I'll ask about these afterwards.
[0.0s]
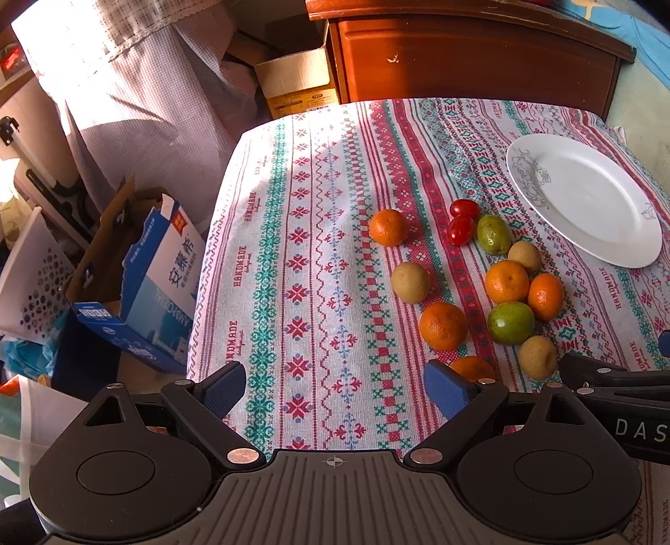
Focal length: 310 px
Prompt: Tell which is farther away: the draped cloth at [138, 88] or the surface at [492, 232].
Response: the draped cloth at [138, 88]

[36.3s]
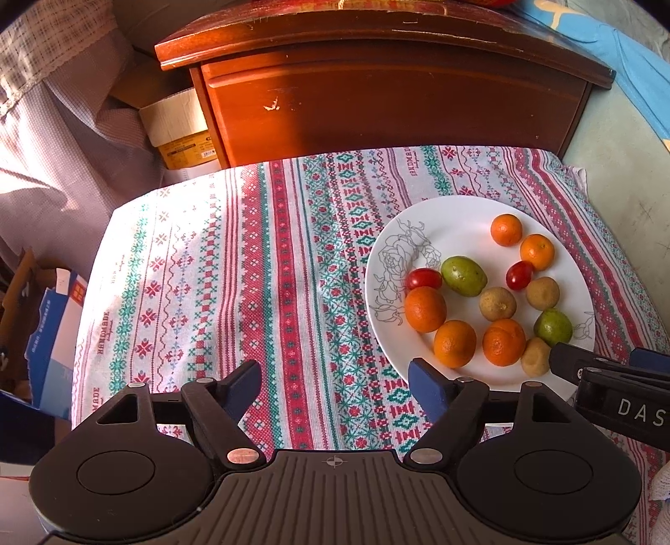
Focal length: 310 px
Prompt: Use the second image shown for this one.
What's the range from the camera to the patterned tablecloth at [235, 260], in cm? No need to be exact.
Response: 26 cm

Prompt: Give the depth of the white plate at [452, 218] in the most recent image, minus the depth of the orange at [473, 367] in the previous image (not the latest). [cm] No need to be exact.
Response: 10 cm

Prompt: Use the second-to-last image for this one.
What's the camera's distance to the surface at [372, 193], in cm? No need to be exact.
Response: 27 cm

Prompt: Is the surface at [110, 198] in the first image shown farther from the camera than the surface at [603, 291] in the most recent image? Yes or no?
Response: yes

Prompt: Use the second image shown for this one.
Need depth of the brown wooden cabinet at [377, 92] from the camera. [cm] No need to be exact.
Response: 26 cm

